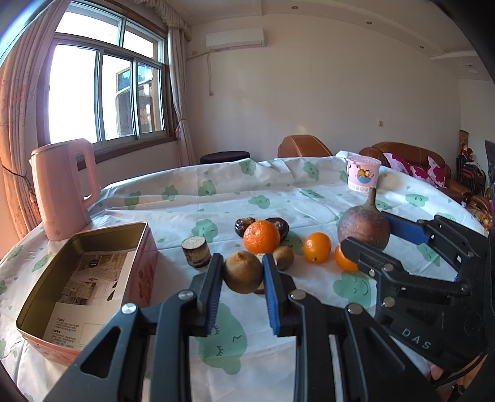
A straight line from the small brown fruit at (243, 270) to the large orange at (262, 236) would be 12.1 cm long.
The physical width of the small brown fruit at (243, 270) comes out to 2.4 cm.
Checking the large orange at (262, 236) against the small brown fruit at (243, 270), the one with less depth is the small brown fruit.
